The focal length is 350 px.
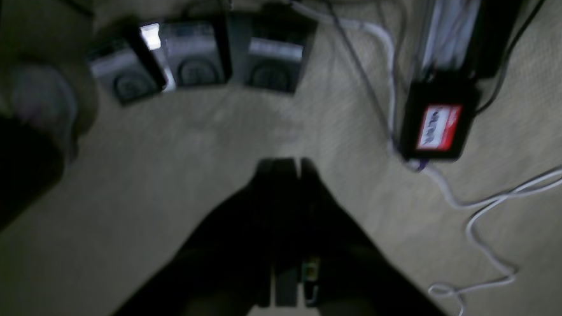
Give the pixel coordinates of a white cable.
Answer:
[472, 205]

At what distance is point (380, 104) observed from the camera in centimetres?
22.1

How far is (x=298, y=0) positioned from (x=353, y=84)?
0.057 meters

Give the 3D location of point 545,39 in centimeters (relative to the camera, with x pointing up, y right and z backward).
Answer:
(6.4, 14.4, -19.3)

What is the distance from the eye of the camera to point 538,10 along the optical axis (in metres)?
0.185

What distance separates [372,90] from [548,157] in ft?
0.436

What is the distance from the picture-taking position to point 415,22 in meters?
0.192

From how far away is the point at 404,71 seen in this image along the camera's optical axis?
0.207 metres

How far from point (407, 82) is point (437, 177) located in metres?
0.080

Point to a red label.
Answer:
(437, 127)

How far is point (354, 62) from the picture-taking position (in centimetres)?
20.7

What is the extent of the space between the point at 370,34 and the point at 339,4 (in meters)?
0.024

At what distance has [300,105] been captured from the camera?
22.4 cm

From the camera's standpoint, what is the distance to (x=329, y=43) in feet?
0.661

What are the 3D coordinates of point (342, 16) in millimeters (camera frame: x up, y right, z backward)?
(75, 33, -193)

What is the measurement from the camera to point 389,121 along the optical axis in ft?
0.744
